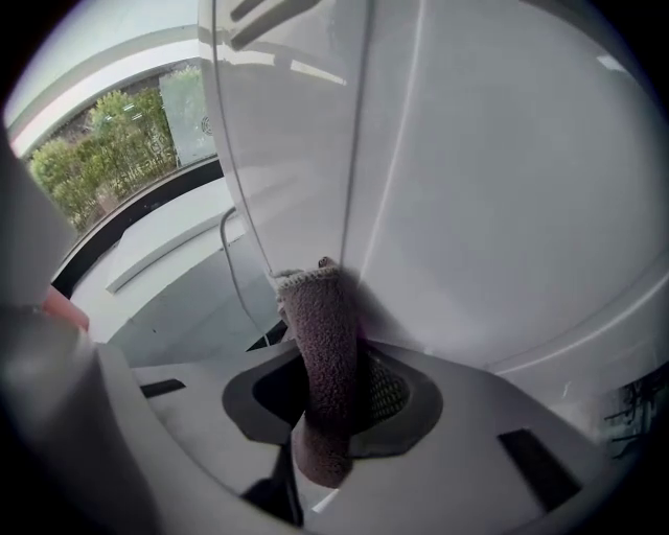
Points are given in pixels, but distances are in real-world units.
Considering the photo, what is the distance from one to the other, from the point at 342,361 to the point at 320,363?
0.011 meters

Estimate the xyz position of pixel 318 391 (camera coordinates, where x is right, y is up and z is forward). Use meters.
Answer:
(-0.010, -0.068, 0.070)

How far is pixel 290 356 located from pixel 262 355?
0.015m

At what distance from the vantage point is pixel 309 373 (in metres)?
0.072

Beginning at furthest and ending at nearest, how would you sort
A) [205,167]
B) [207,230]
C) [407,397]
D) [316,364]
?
[205,167] > [207,230] > [316,364] > [407,397]

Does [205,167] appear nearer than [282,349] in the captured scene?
No

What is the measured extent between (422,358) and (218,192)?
382 millimetres

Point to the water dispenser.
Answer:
(491, 188)

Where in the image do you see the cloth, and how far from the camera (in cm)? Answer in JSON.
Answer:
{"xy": [326, 346], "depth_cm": 7.3}

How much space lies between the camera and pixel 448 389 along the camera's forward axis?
46mm

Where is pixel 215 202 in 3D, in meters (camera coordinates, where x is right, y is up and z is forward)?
(-0.214, 0.109, 0.230)

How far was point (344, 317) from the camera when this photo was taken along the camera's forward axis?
0.254 feet

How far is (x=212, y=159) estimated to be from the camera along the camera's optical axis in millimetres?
294

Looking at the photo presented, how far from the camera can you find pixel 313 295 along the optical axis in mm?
76

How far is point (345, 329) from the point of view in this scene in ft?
0.251

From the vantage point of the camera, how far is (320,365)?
0.235ft

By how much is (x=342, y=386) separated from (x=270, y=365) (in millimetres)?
39

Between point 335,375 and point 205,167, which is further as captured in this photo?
point 205,167

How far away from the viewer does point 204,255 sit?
173 mm
